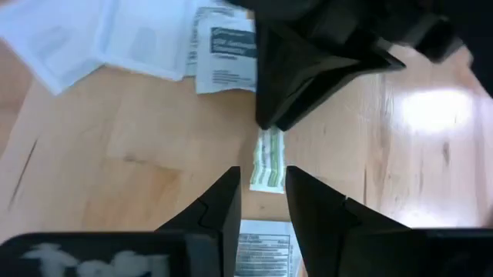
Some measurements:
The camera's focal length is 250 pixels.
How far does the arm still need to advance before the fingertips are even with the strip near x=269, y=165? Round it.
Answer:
Approx. 2 inches
